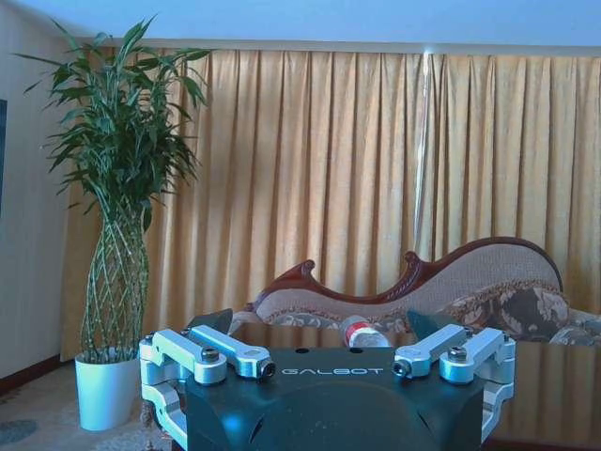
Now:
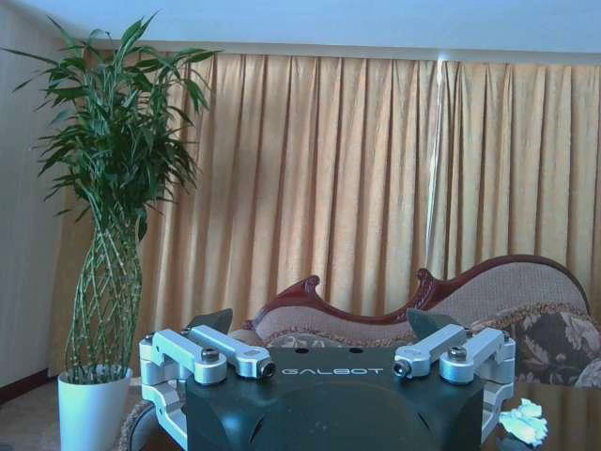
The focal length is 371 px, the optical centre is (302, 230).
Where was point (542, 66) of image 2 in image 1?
[522, 57]
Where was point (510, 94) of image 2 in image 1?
[493, 85]
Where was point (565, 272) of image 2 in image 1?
[541, 253]
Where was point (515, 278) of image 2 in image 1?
[494, 258]
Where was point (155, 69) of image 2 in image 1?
[154, 67]
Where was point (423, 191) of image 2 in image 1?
[412, 178]
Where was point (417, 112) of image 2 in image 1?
[405, 103]
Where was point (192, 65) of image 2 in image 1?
[189, 63]
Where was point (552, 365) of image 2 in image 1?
[525, 335]
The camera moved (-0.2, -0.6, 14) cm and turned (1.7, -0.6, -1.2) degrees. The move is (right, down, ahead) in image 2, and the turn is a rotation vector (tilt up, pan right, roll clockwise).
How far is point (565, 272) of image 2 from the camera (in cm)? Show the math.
Match in image 1: (541, 253)
Lens distortion: small
Corrected for the turn = (541, 253) rotated by (-1.7, 0.6, 1.2) degrees = (546, 269)
Disparity in x = 546 − 565 = -19 px
Pixels from centre = 546 − 302 = 244 px
Depth = (focal length × move right − pixels from centre × move ahead) / disparity = (371 × (-0.2) − 244 × 14) / (-19) = (-74.2 − 3416) / (-19) = -3490.2 / (-19) = 183.7 cm
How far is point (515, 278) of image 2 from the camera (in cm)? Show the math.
Match in image 1: (494, 258)
Lens distortion: small
Corrected for the turn = (494, 258) rotated by (-1.7, 0.6, 1.2) degrees = (499, 273)
Disparity in x = 499 − 515 = -16 px
Pixels from centre = 499 − 302 = 197 px
Depth = (focal length × move right − pixels from centre × move ahead) / disparity = (371 × (-0.2) − 197 × 14) / (-16) = (-74.2 − 2758) / (-16) = -2832.2 / (-16) = 177.0 cm
